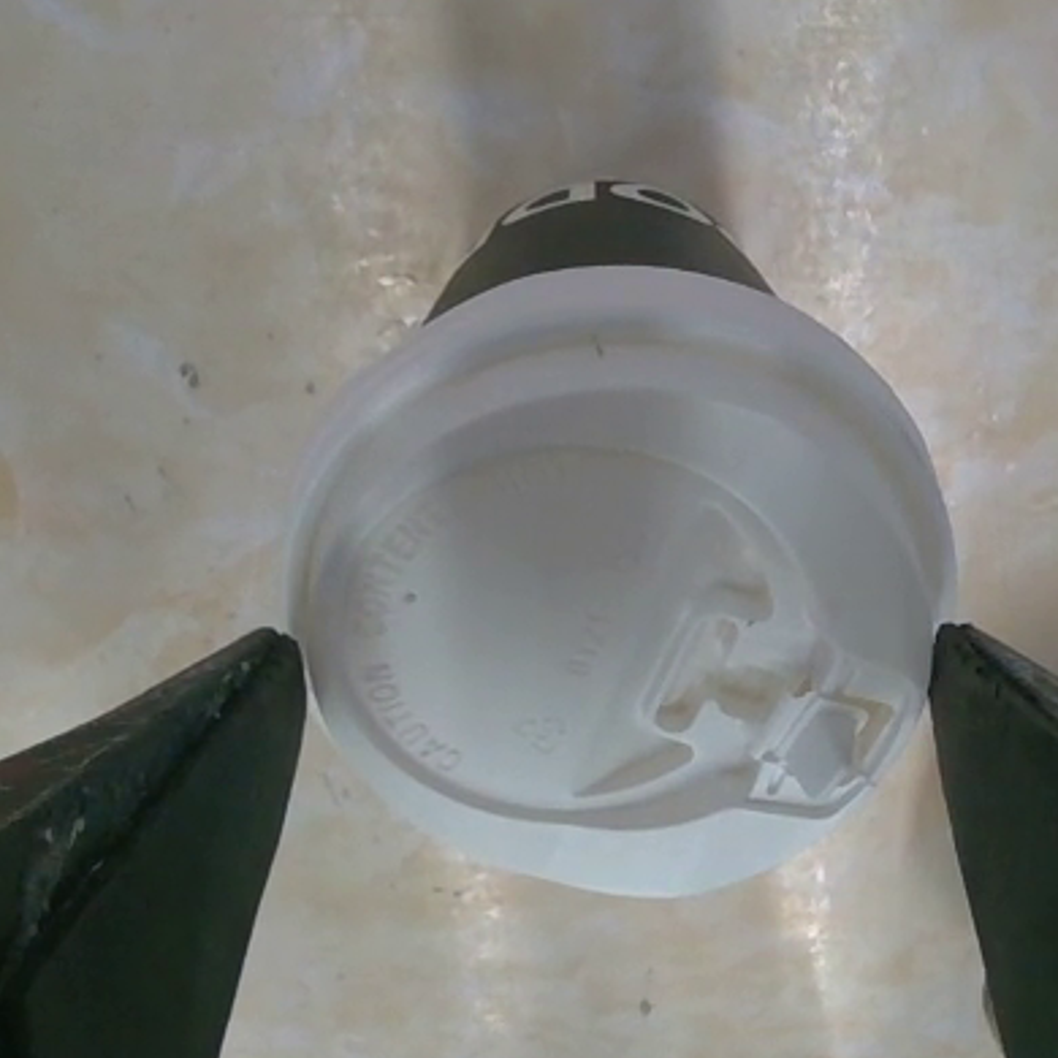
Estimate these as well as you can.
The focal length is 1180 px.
Question: What's the actual width across the white sip lid at (625, 560)? I need it in mm. No need to be exact.
Answer: 79 mm.

